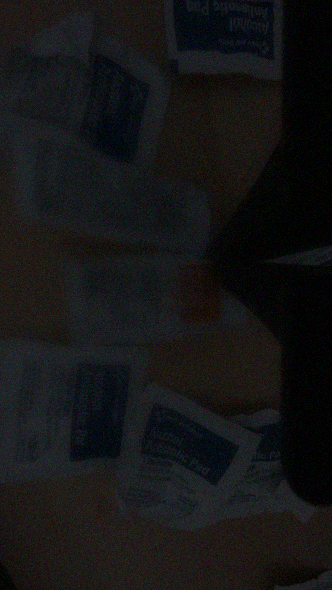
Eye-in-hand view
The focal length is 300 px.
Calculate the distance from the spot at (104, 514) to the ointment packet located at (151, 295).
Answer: Approx. 8.6 centimeters
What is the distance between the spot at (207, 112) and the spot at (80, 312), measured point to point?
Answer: Approx. 7.9 centimeters
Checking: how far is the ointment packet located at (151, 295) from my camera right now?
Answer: Approx. 10.3 centimeters
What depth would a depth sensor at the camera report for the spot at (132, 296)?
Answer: Approx. 10.2 centimeters
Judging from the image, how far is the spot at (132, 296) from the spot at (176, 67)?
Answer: Approx. 7.4 centimeters
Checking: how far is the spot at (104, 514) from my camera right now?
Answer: Approx. 11.2 centimeters
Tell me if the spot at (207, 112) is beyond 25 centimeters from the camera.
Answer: No
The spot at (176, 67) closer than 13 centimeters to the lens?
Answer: Yes
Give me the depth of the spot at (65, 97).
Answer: Approx. 8.7 centimeters
